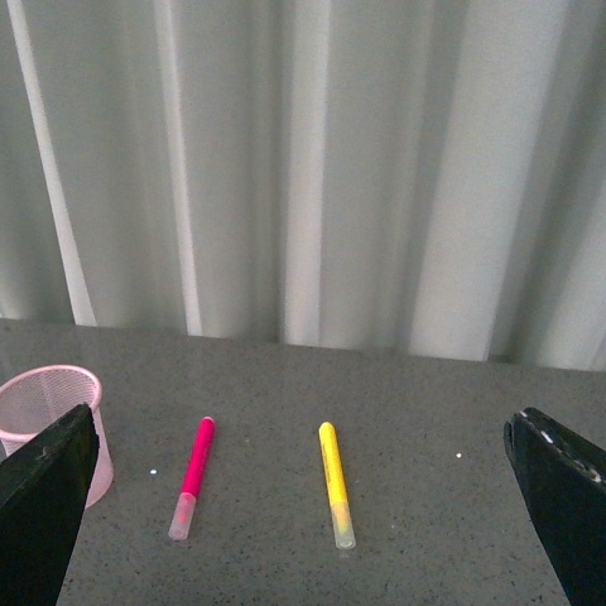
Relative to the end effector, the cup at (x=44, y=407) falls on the left.
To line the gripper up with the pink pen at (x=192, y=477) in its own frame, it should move 2.5 inches to the left and 11.4 inches down.
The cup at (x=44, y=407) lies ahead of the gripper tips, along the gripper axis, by 10.5 inches.
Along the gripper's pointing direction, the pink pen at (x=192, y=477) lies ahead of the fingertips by 9.5 inches.
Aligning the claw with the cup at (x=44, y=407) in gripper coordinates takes 7.7 inches to the left and 9.1 inches down.
